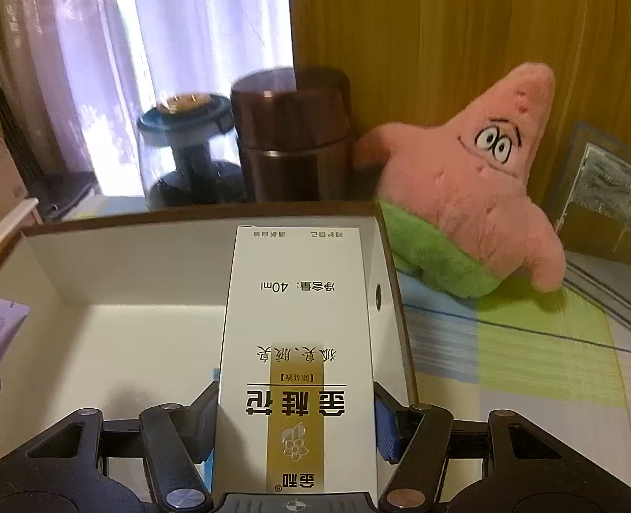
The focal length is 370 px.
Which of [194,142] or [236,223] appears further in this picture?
[194,142]

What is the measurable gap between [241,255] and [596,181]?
1.254 feet

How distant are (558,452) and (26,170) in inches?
89.29

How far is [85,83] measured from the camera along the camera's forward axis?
4.190ft

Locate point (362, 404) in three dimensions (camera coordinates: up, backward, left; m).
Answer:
(-0.047, -0.114, -0.016)

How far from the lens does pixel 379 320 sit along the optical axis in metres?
0.280

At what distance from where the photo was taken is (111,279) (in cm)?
33.5

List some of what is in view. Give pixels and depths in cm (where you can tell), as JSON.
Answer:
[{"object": "box", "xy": [120, 263], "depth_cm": 32.0}, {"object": "brown canister", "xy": [291, 137], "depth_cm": 31.5}, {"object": "carton", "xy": [296, 334], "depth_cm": 12.9}, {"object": "pink star plush", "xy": [472, 188], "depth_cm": 29.5}, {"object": "glass kettle", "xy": [185, 152]}]

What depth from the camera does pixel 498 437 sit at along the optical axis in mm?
71

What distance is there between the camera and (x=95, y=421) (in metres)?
0.073

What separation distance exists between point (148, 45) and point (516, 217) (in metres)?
1.405

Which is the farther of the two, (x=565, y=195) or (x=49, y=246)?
(x=565, y=195)

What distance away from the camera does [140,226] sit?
29.4 cm

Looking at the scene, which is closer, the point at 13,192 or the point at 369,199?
the point at 369,199

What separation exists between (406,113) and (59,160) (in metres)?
1.899

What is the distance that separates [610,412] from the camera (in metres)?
0.253

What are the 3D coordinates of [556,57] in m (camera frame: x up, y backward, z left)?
(0.214, -0.292, -0.250)

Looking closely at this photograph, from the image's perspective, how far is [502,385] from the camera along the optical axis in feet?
0.947
